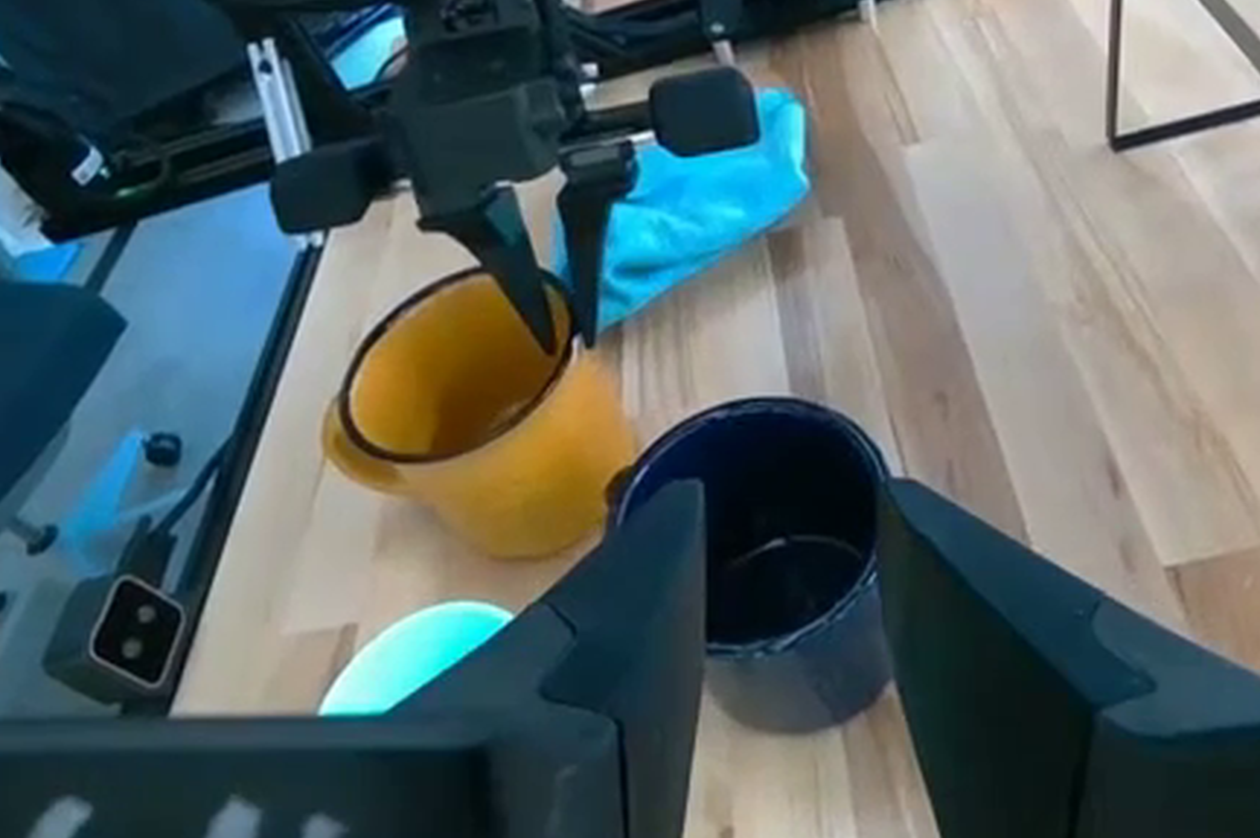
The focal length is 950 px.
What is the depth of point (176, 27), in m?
2.78
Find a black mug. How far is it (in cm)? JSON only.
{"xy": [784, 458], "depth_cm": 36.3}
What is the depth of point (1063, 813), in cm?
6.2
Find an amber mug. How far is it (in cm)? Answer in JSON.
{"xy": [510, 443], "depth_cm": 38.3}
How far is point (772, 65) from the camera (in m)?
0.67
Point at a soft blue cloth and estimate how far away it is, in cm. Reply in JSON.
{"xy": [705, 199], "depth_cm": 54.0}
